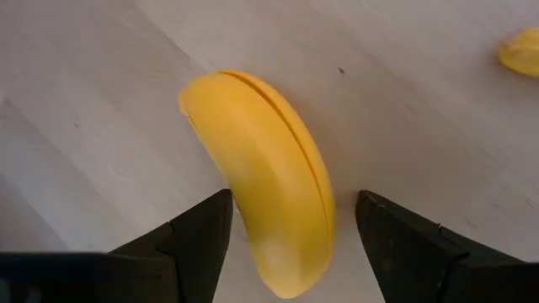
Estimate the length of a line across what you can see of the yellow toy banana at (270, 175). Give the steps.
Physical size ≈ 3.2 cm
Endpoints: (232, 194), (319, 152)
Apparent size = √((319 - 232)² + (194 - 152)²) = 97 px
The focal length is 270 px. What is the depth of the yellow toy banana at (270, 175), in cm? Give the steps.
Distance from the camera = focal length × physical size / apparent size = 270 × 3.2 / 97 = 8.9 cm
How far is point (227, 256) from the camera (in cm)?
12.6
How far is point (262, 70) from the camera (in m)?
0.109
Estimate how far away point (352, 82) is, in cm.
10.0
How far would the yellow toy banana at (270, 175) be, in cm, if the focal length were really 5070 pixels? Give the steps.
Distance from the camera = focal length × physical size / apparent size = 5070 × 3.2 / 97 = 167.3 cm
